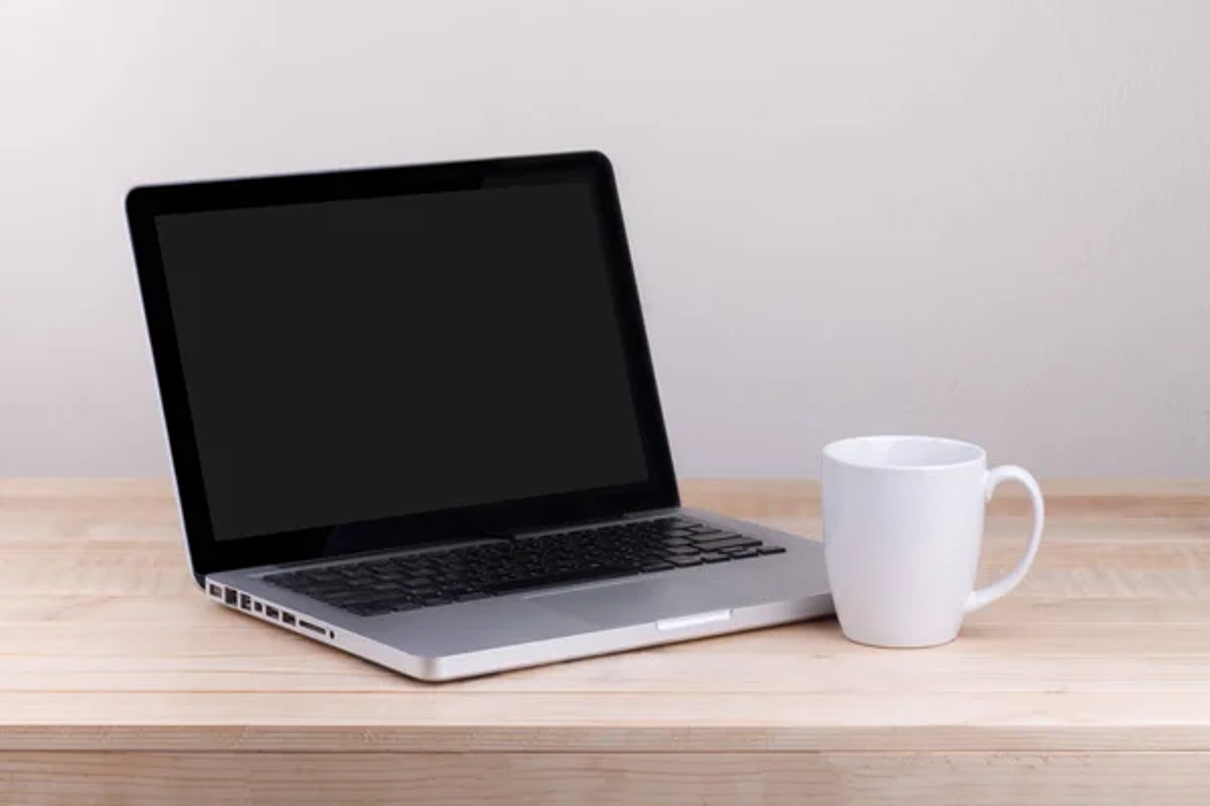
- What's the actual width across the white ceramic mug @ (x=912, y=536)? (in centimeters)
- 11.3 cm or so.
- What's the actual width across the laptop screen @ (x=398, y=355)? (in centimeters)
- 26.5 cm or so.
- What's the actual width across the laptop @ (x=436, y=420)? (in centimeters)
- 33.6 cm or so.
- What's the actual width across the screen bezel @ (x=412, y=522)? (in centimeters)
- 30.2 cm or so.
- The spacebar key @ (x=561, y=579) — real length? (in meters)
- Roughly 0.087 m.
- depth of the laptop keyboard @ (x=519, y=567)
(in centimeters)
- The depth is 152.1 cm.
